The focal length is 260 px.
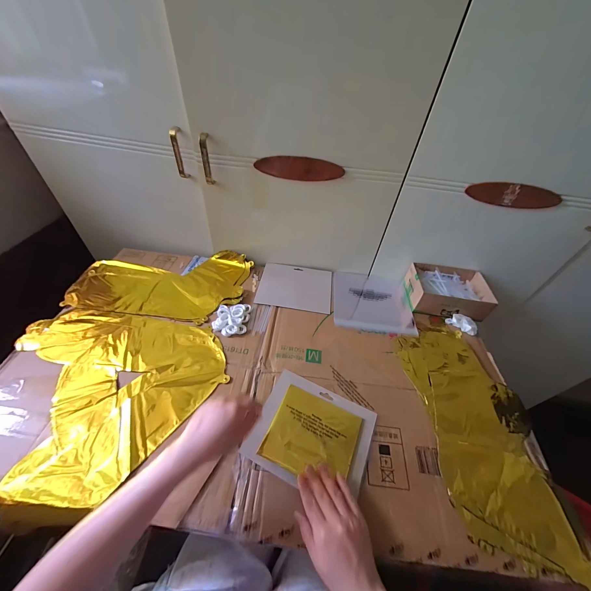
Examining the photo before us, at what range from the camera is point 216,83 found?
1.765ft

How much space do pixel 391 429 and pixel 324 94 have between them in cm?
77.3

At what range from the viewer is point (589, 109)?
0.451 m

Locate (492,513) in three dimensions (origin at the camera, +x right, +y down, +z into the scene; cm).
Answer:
(30.5, 33.8, 39.8)

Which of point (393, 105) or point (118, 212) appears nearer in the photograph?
point (393, 105)

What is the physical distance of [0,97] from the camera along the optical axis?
0.606 m

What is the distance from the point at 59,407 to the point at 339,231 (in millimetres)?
703

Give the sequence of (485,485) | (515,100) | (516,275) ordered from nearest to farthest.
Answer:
(485,485) → (515,100) → (516,275)

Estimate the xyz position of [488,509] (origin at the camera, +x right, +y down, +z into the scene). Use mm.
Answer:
(300, 333, 400)

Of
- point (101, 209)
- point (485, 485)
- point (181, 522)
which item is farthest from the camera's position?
point (101, 209)

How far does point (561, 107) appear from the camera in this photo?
46.8cm

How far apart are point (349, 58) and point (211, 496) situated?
91.6 cm

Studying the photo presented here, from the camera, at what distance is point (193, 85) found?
50.2 cm

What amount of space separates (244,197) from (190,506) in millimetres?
625

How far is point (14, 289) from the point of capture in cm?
73.9

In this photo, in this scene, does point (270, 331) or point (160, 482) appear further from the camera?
point (270, 331)

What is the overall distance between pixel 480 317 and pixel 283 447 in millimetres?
562

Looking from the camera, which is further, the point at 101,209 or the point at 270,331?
the point at 101,209

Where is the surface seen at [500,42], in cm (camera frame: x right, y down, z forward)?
(37.1, -45.9, 46.6)

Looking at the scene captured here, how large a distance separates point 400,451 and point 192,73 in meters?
0.791

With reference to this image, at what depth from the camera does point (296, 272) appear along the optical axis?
74.0 cm

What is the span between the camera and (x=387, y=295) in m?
0.707

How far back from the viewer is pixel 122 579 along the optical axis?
65.8cm
